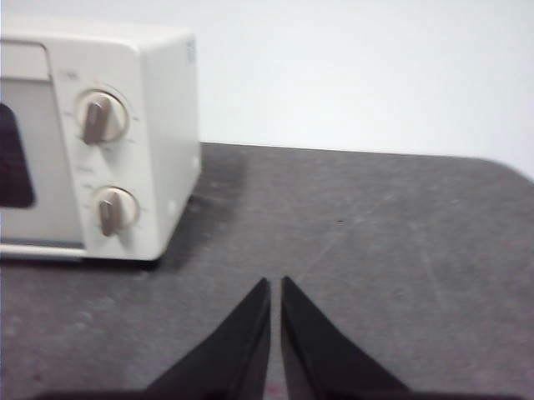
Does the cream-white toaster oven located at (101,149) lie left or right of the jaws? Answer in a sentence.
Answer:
Measured against the claw, the cream-white toaster oven located at (101,149) lies left.
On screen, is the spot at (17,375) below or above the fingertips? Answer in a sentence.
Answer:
In the frame, the spot at (17,375) is below the fingertips.
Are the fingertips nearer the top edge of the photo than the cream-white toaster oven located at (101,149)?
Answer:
No.
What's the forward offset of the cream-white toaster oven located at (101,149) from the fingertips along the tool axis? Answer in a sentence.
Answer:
For the fingertips to be even with the cream-white toaster oven located at (101,149), the arm must advance 175 millimeters.
